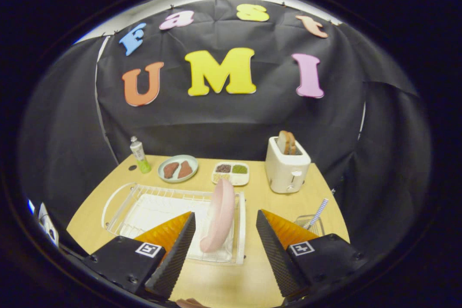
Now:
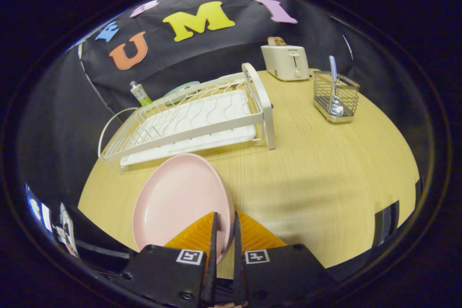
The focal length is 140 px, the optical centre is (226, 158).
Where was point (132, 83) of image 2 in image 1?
[133, 139]
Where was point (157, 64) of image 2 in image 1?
[163, 116]
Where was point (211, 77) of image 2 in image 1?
[210, 152]
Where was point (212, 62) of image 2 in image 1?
[216, 137]
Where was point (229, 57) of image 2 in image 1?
[234, 135]
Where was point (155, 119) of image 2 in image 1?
[149, 200]
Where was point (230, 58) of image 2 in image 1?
[235, 136]
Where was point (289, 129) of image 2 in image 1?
[255, 257]
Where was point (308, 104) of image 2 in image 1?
hidden
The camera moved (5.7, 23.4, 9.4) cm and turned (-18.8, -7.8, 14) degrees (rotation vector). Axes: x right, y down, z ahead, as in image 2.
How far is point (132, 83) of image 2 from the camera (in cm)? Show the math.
Match in image 1: (133, 139)
Lens distortion: too large to triangulate
Estimated depth ≈ 42.7 cm
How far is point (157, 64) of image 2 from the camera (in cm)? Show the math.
Match in image 1: (163, 116)
Lens distortion: too large to triangulate
Estimated depth ≈ 54.9 cm
